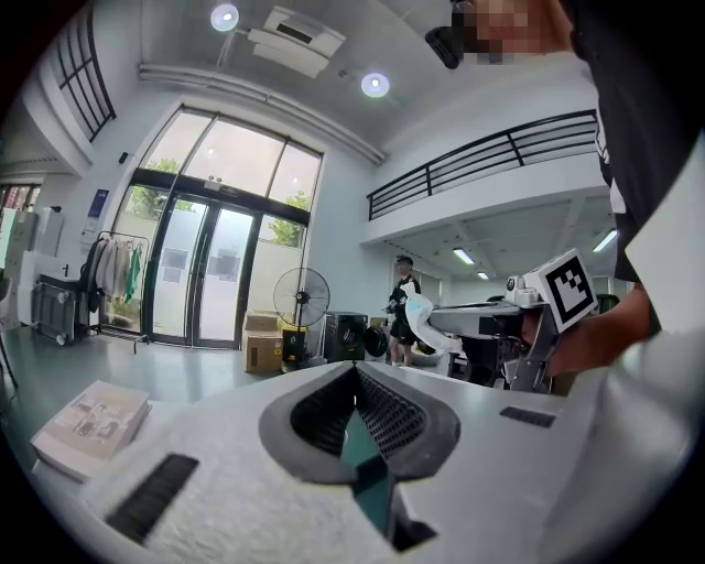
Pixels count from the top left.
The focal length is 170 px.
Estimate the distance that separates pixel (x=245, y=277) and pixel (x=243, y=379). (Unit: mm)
1679
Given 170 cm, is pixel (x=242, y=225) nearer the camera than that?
No.
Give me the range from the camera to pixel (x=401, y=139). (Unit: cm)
346.3
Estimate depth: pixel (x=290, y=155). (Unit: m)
3.177
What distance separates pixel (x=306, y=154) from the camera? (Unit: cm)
344.2
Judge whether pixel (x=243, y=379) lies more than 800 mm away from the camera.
Yes.
